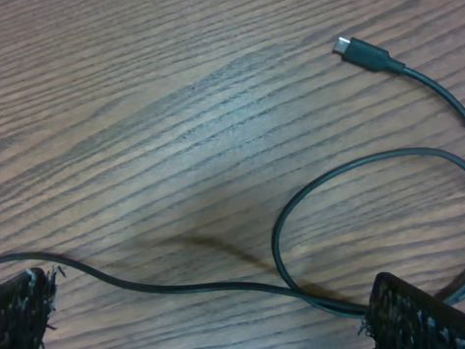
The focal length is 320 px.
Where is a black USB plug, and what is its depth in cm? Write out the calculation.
Pixel: (361, 53)
Endpoints: (336, 43), (403, 70)
Size in the image = √((403 − 336)² + (70 − 43)²) = 72 px
Actual size ≈ 4.1 cm
Depth = focal length × actual size / size in the image = 320 × 4.1 / 72 = 18.2 cm
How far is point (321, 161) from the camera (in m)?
0.19
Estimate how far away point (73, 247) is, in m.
0.19
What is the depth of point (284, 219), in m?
0.19
